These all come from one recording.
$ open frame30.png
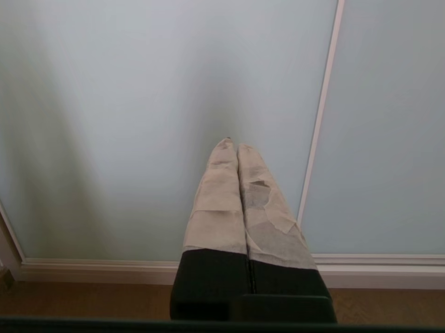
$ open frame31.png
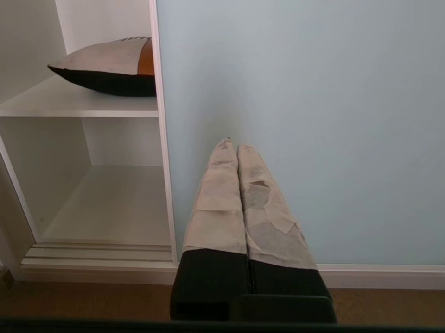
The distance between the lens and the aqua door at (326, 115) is 67.3 centimeters.
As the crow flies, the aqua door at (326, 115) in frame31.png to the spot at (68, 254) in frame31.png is 82.4 centimeters.
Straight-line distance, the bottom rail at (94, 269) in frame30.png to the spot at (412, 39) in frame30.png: 98.5 centimeters.
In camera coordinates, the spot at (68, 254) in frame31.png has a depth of 87.5 centimeters.
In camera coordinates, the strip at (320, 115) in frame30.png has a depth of 66.9 centimeters.
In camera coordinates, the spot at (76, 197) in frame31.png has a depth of 106.2 centimeters.
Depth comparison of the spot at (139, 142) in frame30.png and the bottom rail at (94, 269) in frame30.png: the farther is the bottom rail at (94, 269) in frame30.png.
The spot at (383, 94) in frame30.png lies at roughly 65.7 centimeters from the camera.
